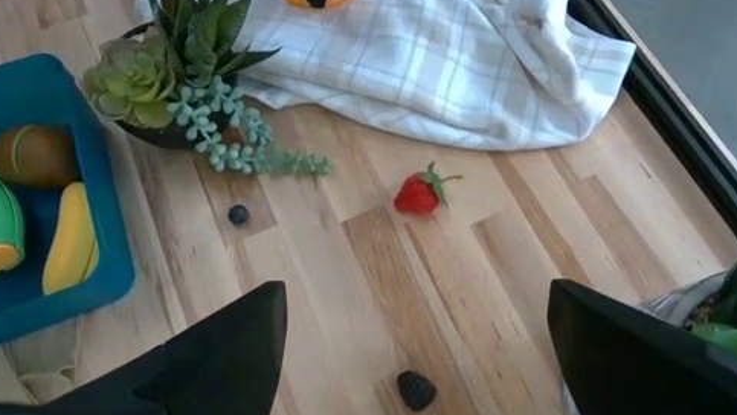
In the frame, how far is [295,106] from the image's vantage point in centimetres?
42.6

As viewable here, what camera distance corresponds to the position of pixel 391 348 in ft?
1.151

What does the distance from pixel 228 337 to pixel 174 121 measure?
1.031 ft

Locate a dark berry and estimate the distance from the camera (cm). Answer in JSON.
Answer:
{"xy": [414, 389], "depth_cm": 32.8}

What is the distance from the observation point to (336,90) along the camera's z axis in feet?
1.340

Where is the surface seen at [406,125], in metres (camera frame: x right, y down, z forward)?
(0.031, -0.066, 0.405)

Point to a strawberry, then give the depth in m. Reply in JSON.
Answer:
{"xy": [415, 193], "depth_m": 0.370}

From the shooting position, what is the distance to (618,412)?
79mm

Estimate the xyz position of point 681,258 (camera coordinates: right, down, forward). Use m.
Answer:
(0.241, 0.039, 0.373)

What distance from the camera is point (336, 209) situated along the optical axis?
0.391 m

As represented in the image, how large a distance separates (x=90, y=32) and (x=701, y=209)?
549mm

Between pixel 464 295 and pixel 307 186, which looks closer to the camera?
pixel 464 295

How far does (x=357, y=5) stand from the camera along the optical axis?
0.423m

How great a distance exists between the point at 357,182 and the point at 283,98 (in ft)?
0.316

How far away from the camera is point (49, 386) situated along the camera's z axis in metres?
0.338

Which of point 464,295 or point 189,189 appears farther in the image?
point 189,189

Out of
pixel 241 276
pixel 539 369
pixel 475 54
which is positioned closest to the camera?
pixel 539 369

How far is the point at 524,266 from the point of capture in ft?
1.220

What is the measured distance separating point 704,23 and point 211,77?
176.1cm
